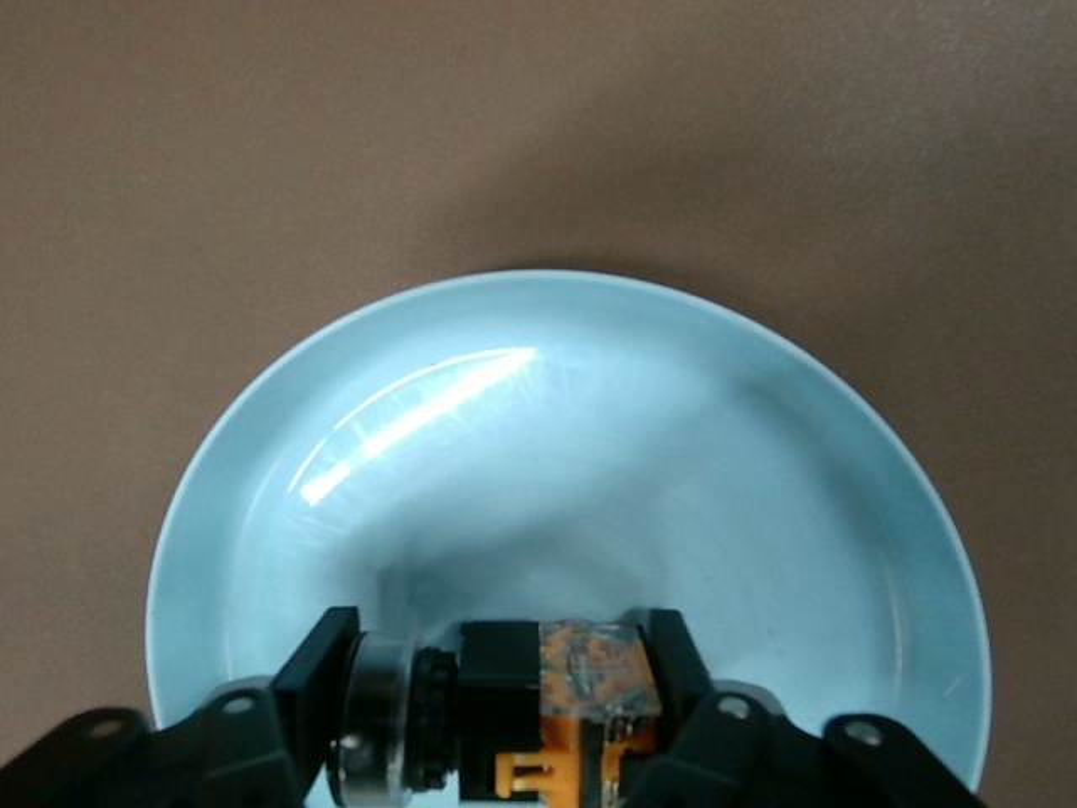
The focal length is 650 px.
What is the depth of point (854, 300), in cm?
14.3
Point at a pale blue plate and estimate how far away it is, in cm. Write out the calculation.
Location: (556, 423)
Endpoints: (182, 483), (959, 541)
Span in pixels = sqrt((959 - 182)^2 + (541 - 483)^2) = 779 px
Physical span ≈ 16.3 cm
Depth = focal length * physical span / span in pixels = 650 * 16.3 / 779 = 13.6 cm
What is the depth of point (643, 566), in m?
0.150
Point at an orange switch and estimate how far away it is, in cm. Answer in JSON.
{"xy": [566, 699], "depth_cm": 12.6}
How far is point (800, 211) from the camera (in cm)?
14.1
